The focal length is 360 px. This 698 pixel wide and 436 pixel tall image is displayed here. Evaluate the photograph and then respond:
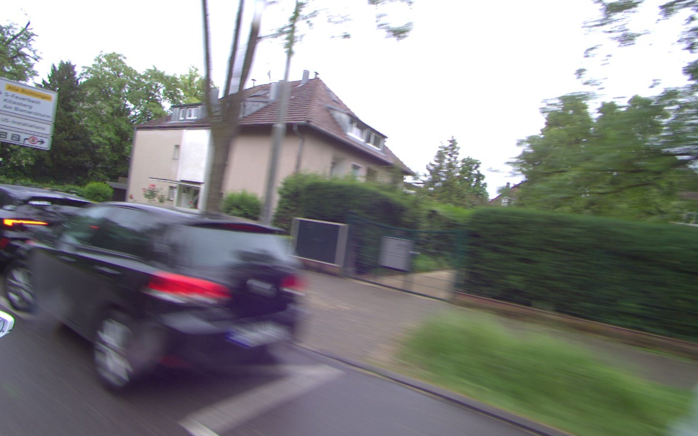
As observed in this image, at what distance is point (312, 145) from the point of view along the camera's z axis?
18597 mm

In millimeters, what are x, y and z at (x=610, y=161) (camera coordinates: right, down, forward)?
(5764, -1420, 7968)

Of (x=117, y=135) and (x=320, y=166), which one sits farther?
(x=117, y=135)

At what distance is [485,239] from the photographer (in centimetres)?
772

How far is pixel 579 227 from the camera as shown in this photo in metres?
6.92

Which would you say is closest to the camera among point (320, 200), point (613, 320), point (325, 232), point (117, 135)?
point (613, 320)

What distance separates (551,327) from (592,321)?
0.70m

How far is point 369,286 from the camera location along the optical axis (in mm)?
8833

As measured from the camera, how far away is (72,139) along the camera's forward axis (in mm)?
32430

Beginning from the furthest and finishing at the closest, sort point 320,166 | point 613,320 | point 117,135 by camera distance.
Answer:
point 117,135
point 320,166
point 613,320

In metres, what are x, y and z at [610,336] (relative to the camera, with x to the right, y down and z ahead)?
(4.69, 1.90, 6.47)

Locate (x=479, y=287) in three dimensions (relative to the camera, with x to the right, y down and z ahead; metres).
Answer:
(2.79, 1.24, 7.74)

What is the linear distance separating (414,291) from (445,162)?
64.4 ft

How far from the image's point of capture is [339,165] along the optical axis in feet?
71.4

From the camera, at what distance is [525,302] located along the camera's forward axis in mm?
7304

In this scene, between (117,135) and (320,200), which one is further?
(117,135)

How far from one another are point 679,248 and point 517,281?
2.60 meters

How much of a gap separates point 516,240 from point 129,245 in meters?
6.84

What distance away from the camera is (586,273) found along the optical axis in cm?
679

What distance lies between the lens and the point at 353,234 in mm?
9757

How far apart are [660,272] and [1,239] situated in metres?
10.7

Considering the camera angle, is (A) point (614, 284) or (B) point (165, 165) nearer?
(A) point (614, 284)

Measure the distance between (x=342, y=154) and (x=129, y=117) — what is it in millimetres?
25369
